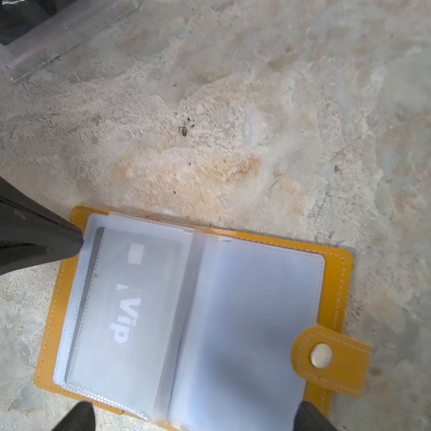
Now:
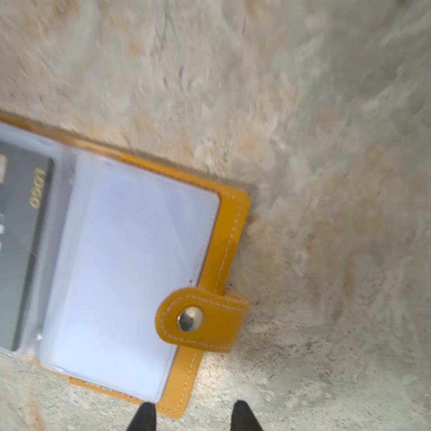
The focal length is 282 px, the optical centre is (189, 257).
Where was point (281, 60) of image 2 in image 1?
[421, 246]
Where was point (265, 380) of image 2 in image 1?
out of view
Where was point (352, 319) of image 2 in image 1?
out of view
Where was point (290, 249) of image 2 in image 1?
[410, 412]
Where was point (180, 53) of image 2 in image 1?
[333, 220]
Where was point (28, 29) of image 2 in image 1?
[214, 176]
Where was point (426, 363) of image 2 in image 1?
out of view
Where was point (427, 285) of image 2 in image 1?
out of view
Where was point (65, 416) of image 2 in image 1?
out of view
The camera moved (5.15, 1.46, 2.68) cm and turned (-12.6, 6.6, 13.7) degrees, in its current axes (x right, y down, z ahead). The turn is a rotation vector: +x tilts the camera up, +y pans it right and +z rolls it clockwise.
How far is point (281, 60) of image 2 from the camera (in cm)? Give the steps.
In image 1: (421, 246)
Lens distortion: small, but non-square pixels can throw off triangulation
Depth by eye ≈ 11.4 cm
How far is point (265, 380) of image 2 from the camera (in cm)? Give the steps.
In image 1: out of view, so can't triangulate
Depth by eye ≈ 13.4 cm
